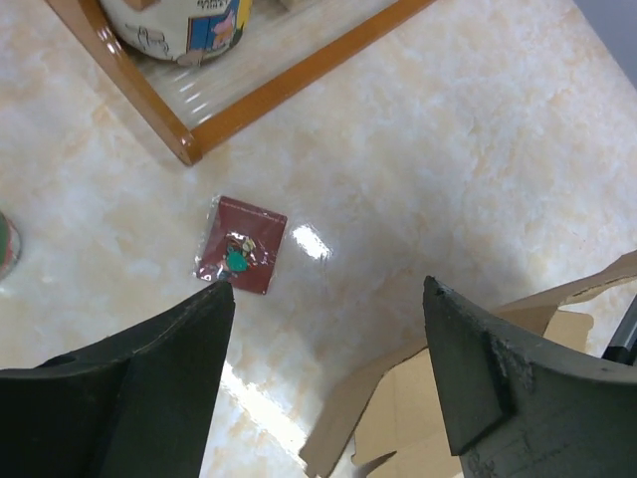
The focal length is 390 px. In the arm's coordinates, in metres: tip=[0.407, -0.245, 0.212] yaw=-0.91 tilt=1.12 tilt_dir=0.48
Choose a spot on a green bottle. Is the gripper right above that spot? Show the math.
Green bottle: at (10, 239)
Spot straight below the gripper: (252, 310)
Error right in the picture ≈ -0.163 m
Error up in the picture ≈ 0.042 m
Picture right, in the arm's axes = (cos(yaw), sin(yaw)) = (cos(-0.91), sin(-0.91)) = (0.614, -0.790)
Picture up, in the arm's axes = (-sin(yaw), cos(yaw)) = (0.790, 0.614)
Move = error right · picture right + error up · picture up = -0.163 · (0.614, -0.790) + 0.042 · (0.790, 0.614) = (-0.067, 0.155) m
Target = tip + move = (0.407, -0.245) + (-0.067, 0.155) = (0.340, -0.090) m
Length of the move = √((-0.067)² + 0.155²) = 0.169 m
Lined up (within 0.02 m)? 0.169 ≥ 0.02, so no
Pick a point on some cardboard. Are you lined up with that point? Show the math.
Cardboard: at (408, 435)
Spot straight below the gripper: (252, 310)
Error right in the picture ≈ 0.145 m
Error up in the picture ≈ -0.110 m
Picture right, in the arm's axes = (cos(yaw), sin(yaw)) = (cos(-0.91), sin(-0.91)) = (0.614, -0.790)
Picture up, in the arm's axes = (-sin(yaw), cos(yaw)) = (0.790, 0.614)
Move = error right · picture right + error up · picture up = 0.145 · (0.614, -0.790) + (-0.110) · (0.790, 0.614) = (0.002, -0.182) m
Target = tip + move = (0.407, -0.245) + (0.002, -0.182) = (0.409, -0.427) m
Length of the move = √(0.002² + (-0.182)²) = 0.182 m
Lined up (within 0.02 m)? 0.182 ≥ 0.02, so no
